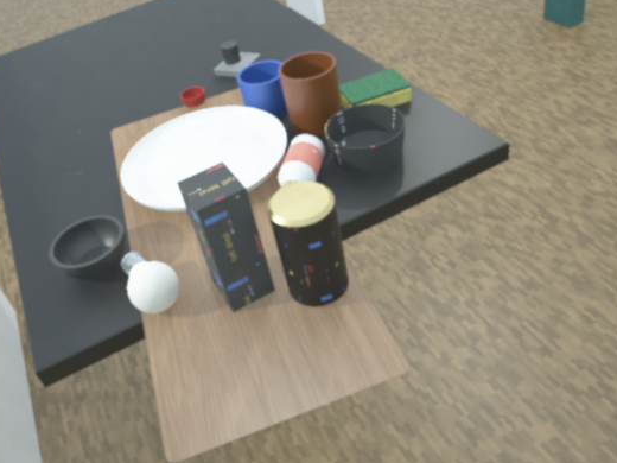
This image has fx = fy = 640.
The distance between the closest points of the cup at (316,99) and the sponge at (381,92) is 8 millimeters.
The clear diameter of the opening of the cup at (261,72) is 67 millimeters.
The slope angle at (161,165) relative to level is 0°.
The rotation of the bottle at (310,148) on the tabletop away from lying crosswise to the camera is 77°.
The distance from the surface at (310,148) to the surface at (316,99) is 93 millimeters.
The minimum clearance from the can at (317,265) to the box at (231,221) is 15 millimeters.
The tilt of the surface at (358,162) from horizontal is 82°.
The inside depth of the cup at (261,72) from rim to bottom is 56 millimeters.
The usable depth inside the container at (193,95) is 13 millimeters.
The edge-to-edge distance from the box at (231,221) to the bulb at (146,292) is 35 millimeters.
